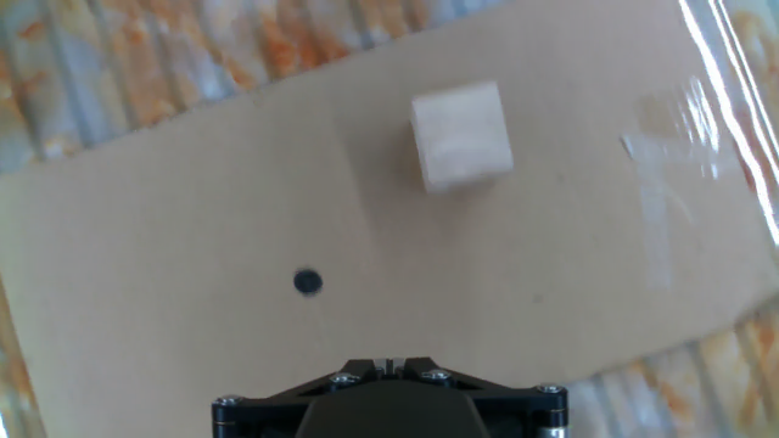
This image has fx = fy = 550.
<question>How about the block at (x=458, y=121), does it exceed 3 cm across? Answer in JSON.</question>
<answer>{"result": true}</answer>
